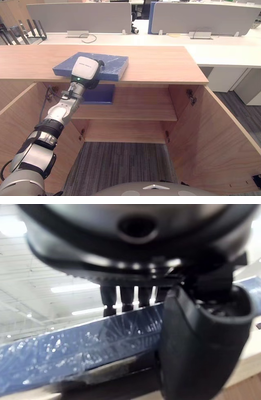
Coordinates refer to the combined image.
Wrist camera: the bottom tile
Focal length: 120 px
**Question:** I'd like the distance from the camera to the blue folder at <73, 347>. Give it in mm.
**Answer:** 83

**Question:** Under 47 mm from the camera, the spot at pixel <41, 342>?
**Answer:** no

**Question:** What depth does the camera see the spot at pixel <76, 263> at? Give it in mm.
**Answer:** 51

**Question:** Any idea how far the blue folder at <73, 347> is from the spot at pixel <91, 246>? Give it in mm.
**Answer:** 67

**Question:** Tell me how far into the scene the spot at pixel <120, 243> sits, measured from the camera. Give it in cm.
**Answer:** 4.7

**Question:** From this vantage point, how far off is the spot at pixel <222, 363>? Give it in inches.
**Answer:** 2.0

